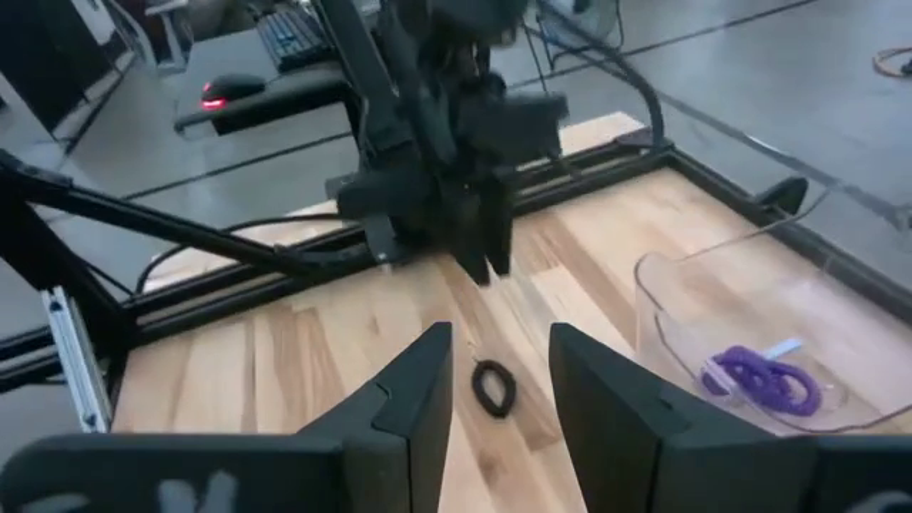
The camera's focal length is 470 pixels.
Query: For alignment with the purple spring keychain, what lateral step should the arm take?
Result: right 23.6 cm
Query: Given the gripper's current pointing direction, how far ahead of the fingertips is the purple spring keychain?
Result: 22.2 cm
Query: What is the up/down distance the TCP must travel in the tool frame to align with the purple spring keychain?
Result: down 16.4 cm
